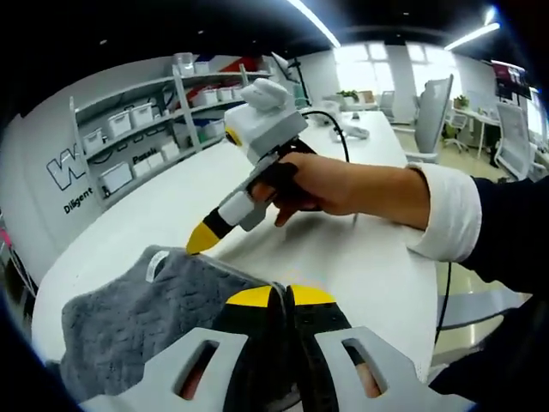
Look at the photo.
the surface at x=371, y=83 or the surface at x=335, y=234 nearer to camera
surface at x=335, y=234
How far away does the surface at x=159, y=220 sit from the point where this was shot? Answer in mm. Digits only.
348
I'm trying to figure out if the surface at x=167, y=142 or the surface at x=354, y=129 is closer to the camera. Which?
surface at x=354, y=129
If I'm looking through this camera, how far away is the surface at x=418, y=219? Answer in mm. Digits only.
153
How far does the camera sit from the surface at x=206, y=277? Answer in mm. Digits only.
161
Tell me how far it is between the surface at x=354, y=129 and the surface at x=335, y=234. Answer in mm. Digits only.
454
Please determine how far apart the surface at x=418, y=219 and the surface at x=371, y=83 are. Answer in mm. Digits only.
5356
